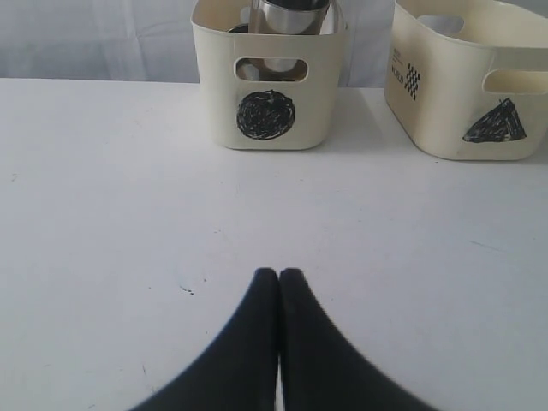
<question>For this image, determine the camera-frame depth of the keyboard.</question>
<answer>No keyboard in view, so I can't say.</answer>
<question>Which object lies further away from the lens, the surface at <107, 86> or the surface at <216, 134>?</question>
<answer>The surface at <107, 86>.</answer>
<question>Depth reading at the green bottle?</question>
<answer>There isn't a green bottle in this view.</answer>
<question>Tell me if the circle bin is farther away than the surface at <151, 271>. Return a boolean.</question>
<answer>True</answer>
